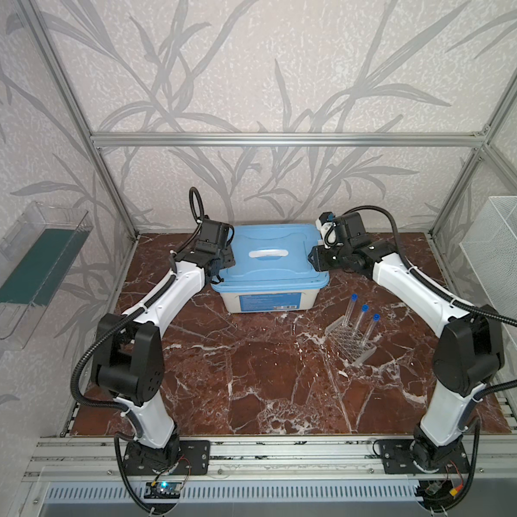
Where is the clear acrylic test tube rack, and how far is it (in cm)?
(353, 348), 90.7 cm
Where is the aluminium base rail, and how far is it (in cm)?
(76, 459), 76.6 cm
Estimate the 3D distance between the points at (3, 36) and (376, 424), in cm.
123.3
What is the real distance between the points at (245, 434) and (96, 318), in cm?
61.6
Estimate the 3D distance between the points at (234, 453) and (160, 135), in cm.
90.6
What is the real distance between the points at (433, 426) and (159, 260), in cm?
95.6
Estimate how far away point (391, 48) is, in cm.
80.2
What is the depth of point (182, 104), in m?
0.905
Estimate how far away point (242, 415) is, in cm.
81.6
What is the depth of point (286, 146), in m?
1.018
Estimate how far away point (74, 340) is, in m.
0.922
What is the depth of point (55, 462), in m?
0.754
